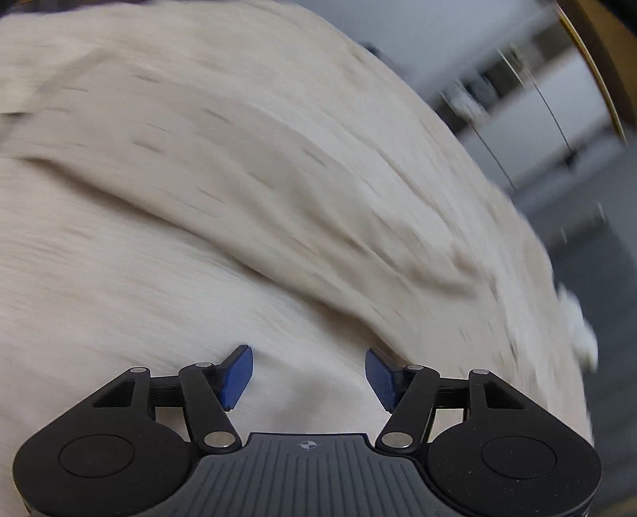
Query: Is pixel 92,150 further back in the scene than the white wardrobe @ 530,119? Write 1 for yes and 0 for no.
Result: 0
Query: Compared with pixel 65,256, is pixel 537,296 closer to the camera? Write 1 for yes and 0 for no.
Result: 0
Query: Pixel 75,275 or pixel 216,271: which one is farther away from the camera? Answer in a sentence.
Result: In terms of distance to the camera, between pixel 75,275 and pixel 216,271 the larger belongs to pixel 216,271.
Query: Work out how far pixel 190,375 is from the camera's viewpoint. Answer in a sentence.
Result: Measured from the camera, pixel 190,375 is 9.4 centimetres away.
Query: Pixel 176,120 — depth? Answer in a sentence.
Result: The depth of pixel 176,120 is 20.7 centimetres.
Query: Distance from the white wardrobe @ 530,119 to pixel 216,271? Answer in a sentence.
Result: The distance from pixel 216,271 to the white wardrobe @ 530,119 is 225.6 centimetres.
